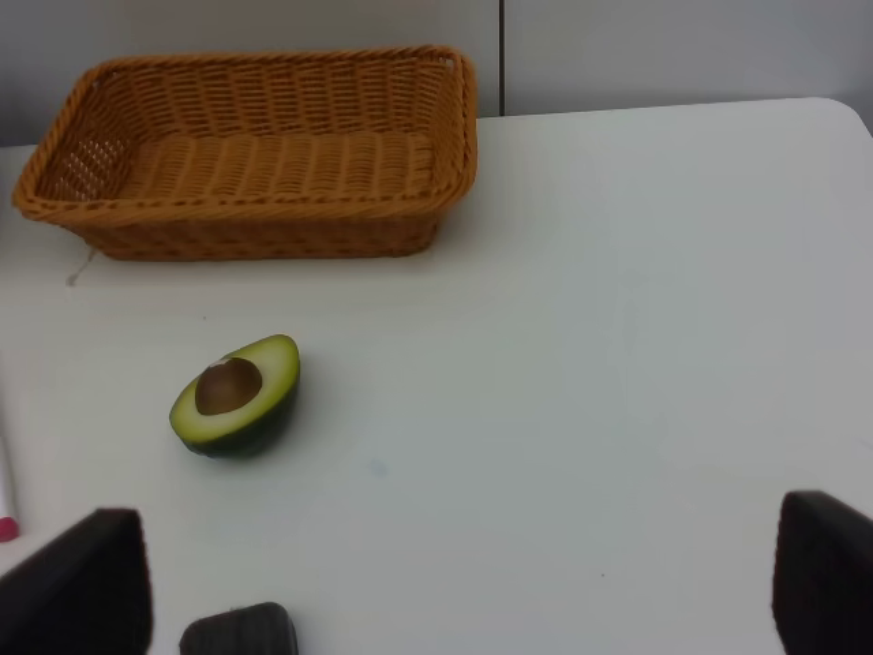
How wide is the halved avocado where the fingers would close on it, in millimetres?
Probably around 75 millimeters.
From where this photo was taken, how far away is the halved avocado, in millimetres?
Around 438 millimeters.
